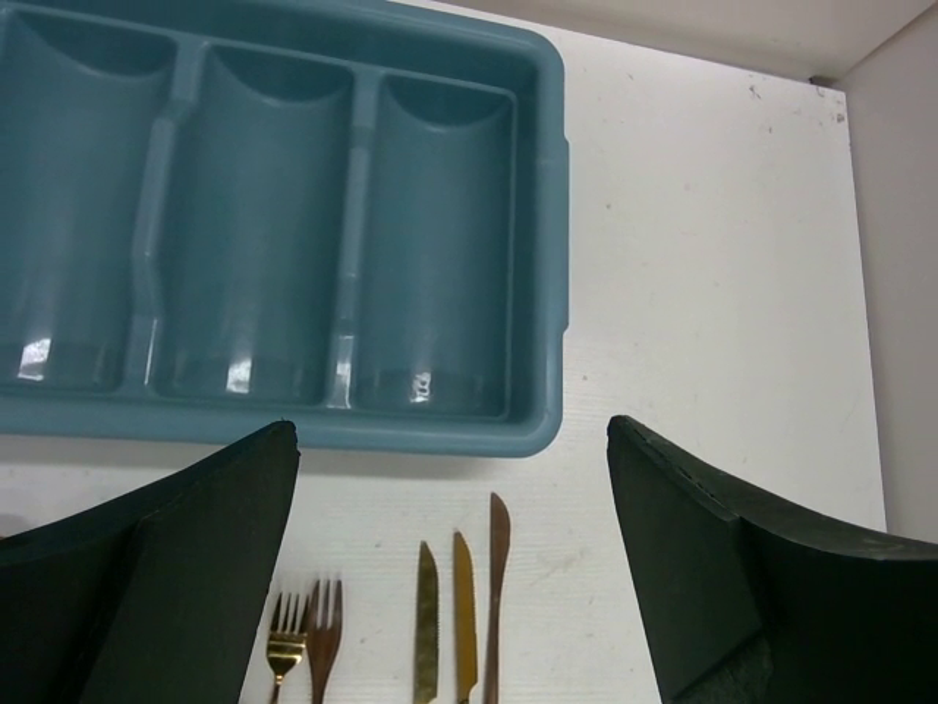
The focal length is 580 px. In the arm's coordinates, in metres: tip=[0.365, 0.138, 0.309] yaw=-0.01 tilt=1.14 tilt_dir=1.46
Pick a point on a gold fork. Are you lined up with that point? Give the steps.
Gold fork: pixel (287, 627)
Spot straight below the gripper: (384, 479)
Offset right in the image ~ -0.061 m
Offset up in the image ~ -0.097 m
Image right, in the arm's axes = (cos(yaw), sin(yaw)) = (cos(-0.01), sin(-0.01)) = (1.000, -0.010)
Image up, in the arm's axes = (-sin(yaw), cos(yaw)) = (0.010, 1.000)
Move = offset right * image right + offset up * image up = -0.061 * (1.000, -0.010) + (-0.097) * (0.010, 1.000) = (-0.062, -0.096) m
Target = tip + move = (0.365, 0.138) + (-0.062, -0.096) = (0.303, 0.042) m
Distance to move = sqrt((-0.062)**2 + (-0.096)**2) = 0.114 m
Lined up (within 0.02 m)? 0.114 >= 0.02, so no
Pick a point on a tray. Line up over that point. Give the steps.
Tray: pixel (279, 209)
Spot straight below the gripper: (384, 479)
Offset right in the image ~ -0.083 m
Offset up in the image ~ 0.190 m
Image right, in the arm's axes = (cos(yaw), sin(yaw)) = (cos(-0.01), sin(-0.01)) = (1.000, -0.010)
Image up, in the arm's axes = (-sin(yaw), cos(yaw)) = (0.010, 1.000)
Move = offset right * image right + offset up * image up = -0.083 * (1.000, -0.010) + 0.190 * (0.010, 1.000) = (-0.081, 0.191) m
Target = tip + move = (0.365, 0.138) + (-0.081, 0.191) = (0.284, 0.329) m
Distance to move = sqrt((-0.081)**2 + 0.191**2) = 0.207 m
Lined up already (within 0.02 m)? 0.207 >= 0.02, so no
